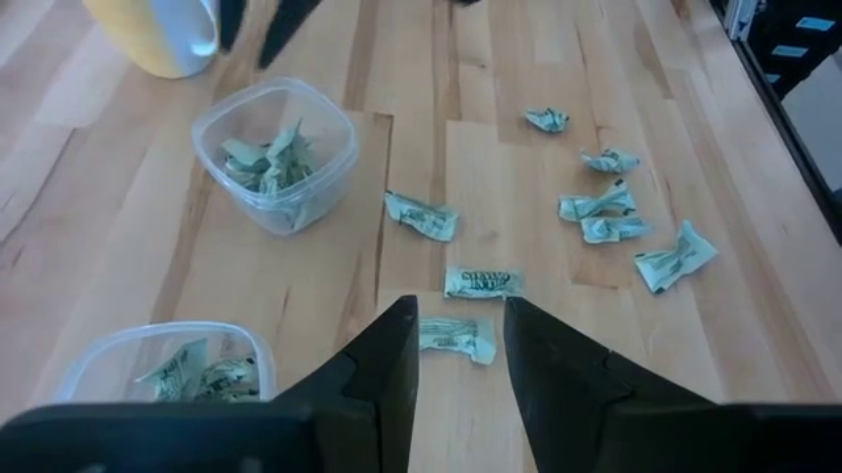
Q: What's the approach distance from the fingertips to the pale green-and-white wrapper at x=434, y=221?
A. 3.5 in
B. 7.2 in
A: B
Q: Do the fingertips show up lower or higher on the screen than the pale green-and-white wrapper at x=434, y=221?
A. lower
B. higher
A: A
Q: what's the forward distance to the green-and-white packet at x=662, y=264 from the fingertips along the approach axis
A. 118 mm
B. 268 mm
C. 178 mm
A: C
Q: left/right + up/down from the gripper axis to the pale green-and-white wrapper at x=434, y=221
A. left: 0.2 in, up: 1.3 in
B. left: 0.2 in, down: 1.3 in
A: B
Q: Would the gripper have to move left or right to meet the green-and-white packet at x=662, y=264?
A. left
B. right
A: B
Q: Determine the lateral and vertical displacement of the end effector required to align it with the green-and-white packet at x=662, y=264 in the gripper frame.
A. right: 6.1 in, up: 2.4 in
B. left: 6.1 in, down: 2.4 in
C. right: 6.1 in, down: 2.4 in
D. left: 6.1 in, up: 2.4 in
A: C
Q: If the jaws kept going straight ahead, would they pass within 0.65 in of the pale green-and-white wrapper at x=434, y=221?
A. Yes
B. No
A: B
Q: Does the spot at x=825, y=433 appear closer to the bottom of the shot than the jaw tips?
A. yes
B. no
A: A
